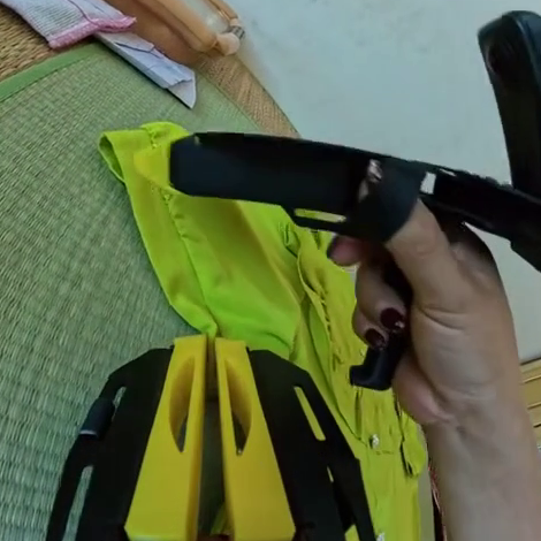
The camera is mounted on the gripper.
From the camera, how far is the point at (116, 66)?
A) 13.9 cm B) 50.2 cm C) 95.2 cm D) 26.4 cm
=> D
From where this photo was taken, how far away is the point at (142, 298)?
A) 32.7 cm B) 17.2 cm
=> B
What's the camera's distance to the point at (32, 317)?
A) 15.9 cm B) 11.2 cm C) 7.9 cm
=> B
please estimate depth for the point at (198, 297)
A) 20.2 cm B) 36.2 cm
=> A
